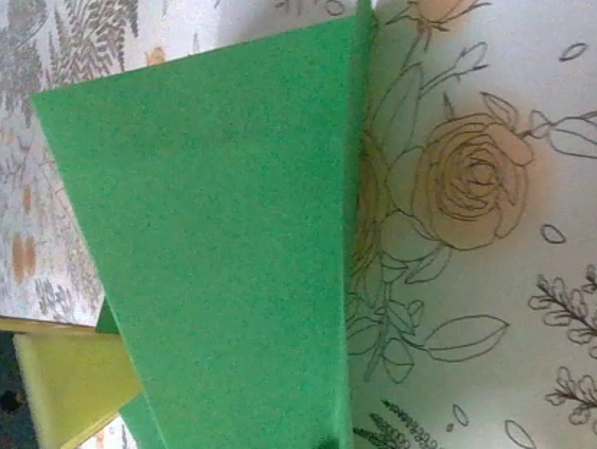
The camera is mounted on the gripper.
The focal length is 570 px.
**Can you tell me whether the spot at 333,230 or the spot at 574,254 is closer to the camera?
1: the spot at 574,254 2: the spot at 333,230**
1: the spot at 574,254

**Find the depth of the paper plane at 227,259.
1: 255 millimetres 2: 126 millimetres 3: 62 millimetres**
2: 126 millimetres

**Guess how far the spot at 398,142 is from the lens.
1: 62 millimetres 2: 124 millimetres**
2: 124 millimetres

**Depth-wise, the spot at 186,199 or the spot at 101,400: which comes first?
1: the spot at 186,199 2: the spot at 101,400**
1: the spot at 186,199

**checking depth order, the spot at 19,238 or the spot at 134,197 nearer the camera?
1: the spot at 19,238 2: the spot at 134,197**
2: the spot at 134,197

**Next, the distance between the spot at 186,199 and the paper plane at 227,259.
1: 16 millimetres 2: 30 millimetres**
1: 16 millimetres

